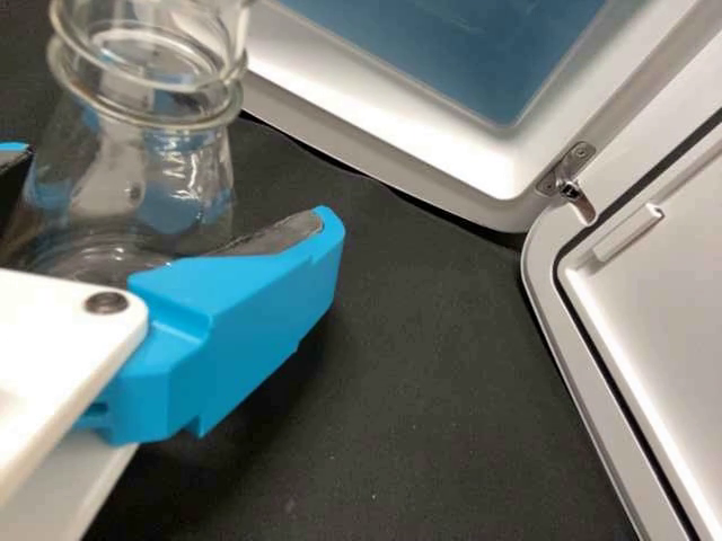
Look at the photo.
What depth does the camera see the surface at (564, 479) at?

It's 21.5 cm away.

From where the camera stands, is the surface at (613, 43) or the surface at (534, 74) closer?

Closer: the surface at (613, 43)

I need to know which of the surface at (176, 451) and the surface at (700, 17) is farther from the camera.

My answer is the surface at (700, 17).

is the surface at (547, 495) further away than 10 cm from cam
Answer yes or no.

yes

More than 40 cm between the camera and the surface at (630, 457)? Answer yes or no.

no

